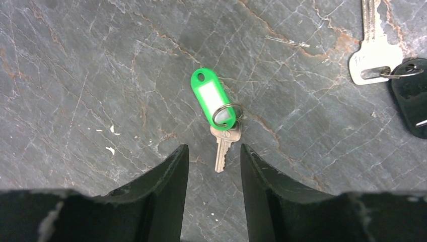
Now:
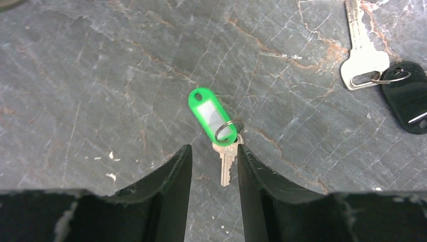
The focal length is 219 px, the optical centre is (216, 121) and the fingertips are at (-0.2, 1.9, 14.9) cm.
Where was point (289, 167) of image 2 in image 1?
[285, 160]
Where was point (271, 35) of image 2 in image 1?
[280, 19]
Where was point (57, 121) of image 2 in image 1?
[65, 89]
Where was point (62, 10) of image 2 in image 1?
out of view
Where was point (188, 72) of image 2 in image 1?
[193, 51]
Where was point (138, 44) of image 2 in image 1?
[147, 18]
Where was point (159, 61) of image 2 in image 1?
[167, 37]
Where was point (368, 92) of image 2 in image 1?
[376, 88]
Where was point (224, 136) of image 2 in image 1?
[222, 120]
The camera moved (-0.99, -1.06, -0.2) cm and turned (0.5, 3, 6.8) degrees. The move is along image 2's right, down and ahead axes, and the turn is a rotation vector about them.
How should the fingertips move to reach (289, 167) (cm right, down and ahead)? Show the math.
Same point in image 1: (285, 160)
Lens distortion: small
Without the rotation = (285, 160) rotated by (-0.5, -3, -6.8) degrees = (277, 154)
Disparity in y = 154 - 167 = -13 px
Pixels from centre = 154 - 121 = 33 px
Depth = (focal length * move down - pixels from centre * move ahead) / disparity = (219 * (-1.06) - 33 * (-0.2)) / (-13) = (-232.14 - (-6.6)) / (-13) = -225.54 / (-13) = 17.3 cm
Right of the camera = (x - centre x) * depth / focal length = (289 - 216) * 17.3 / 219 = 5.8 cm
Down from the camera = (y - centre y) * depth / focal length = (167 - 121) * 17.3 / 219 = 3.6 cm
Offset = (right, down, depth) - fingertips = (5.8, 3.6, 17.3) - (-0.2, 1.9, 14.9) = (6.0, 1.7, 2.4) cm
Would closing now pinch that exact spot? no
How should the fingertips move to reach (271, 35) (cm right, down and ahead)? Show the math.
Same point in image 1: (280, 19)
Lens distortion: small
Without the rotation = (280, 19) rotated by (-0.5, -3, -6.8) degrees = (255, 16)
Disparity in y = 16 - 35 = -19 px
Pixels from centre = 16 - 121 = -105 px
Depth = (focal length * move down - pixels from centre * move ahead) / disparity = (219 * (-1.06) - (-105) * (-0.2)) / (-19) = (-232.14 - 21) / (-19) = -253.14 / (-19) = 13.3 cm
Right of the camera = (x - centre x) * depth / focal length = (271 - 216) * 13.3 / 219 = 3.3 cm
Down from the camera = (y - centre y) * depth / focal length = (35 - 121) * 13.3 / 219 = -5.2 cm
Offset = (right, down, depth) - fingertips = (3.3, -5.2, 13.3) - (-0.2, 1.9, 14.9) = (3.5, -7.1, -1.6) cm
Would closing now pinch that exact spot? no
